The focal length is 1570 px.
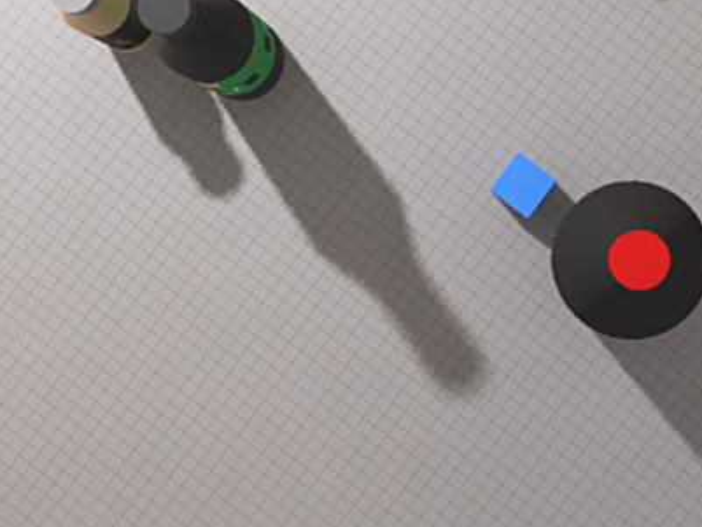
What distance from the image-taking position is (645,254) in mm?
780

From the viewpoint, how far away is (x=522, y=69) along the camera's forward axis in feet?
3.60

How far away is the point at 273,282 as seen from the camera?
1.12 metres

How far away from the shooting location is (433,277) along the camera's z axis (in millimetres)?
1104

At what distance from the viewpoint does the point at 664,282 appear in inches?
31.86

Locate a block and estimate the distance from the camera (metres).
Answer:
[524, 186], 1.064 metres

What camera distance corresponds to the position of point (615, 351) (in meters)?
1.09

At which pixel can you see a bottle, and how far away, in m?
[100, 6], 1.013 m

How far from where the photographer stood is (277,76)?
1106 mm
